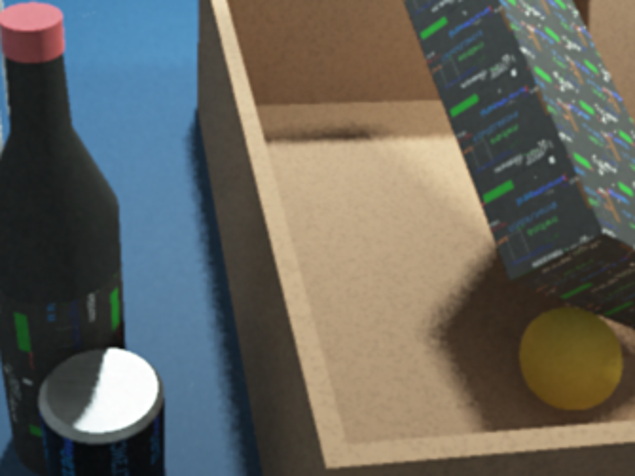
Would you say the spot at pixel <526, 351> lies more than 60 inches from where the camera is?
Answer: no
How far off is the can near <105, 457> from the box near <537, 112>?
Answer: about 12.9 inches
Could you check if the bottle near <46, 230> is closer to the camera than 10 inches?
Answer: no
